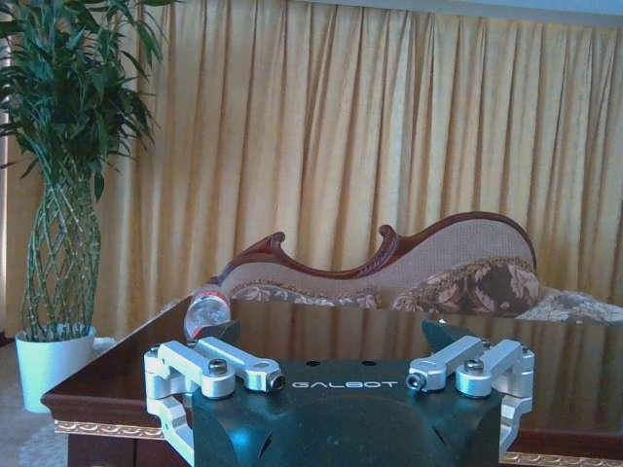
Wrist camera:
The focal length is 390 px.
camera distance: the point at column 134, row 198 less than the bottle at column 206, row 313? no
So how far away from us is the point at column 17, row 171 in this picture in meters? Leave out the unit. 2.38
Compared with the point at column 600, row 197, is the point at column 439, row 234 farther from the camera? no
